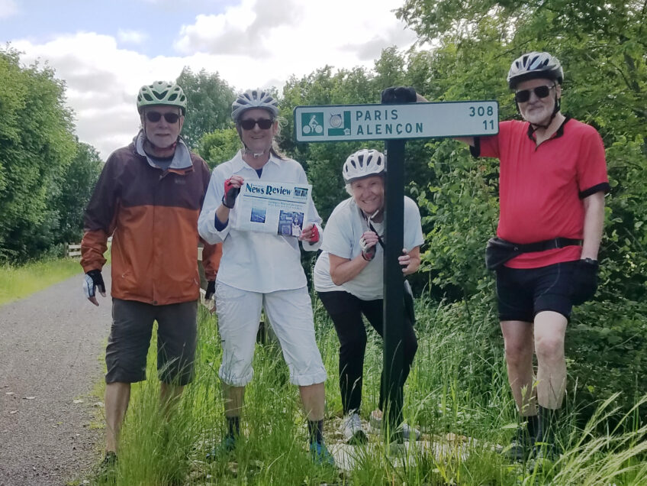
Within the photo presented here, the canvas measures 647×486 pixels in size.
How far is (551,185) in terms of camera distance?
321 cm

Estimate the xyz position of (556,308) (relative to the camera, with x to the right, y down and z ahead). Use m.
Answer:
(1.10, 0.31, 3.08)

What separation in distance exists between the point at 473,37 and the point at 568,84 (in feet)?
3.47

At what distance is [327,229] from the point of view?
12.8 feet

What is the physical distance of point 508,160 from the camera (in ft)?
11.3

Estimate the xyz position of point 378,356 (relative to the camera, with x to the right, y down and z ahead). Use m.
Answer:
(0.59, 1.20, 6.91)

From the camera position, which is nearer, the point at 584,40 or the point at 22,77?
the point at 584,40

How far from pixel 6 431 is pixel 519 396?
12.4ft

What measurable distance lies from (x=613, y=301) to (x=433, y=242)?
6.80 ft

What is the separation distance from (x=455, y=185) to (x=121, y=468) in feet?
14.9

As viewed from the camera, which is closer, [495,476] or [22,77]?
[495,476]

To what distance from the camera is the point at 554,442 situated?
3021 mm

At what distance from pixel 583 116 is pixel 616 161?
1.50ft

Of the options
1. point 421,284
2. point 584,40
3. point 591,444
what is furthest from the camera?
point 421,284

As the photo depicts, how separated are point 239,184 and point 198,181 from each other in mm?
452

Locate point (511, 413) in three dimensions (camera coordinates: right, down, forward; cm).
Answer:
(114, 103, 395)

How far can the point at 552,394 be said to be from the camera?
3.06 metres

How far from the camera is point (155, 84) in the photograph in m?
3.67

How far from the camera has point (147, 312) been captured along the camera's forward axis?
362 cm

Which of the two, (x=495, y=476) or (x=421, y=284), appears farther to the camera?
(x=421, y=284)

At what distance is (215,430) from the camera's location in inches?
141

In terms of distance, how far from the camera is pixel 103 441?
4676 mm

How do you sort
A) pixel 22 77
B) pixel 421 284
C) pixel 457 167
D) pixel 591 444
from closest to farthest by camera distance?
1. pixel 591 444
2. pixel 457 167
3. pixel 421 284
4. pixel 22 77
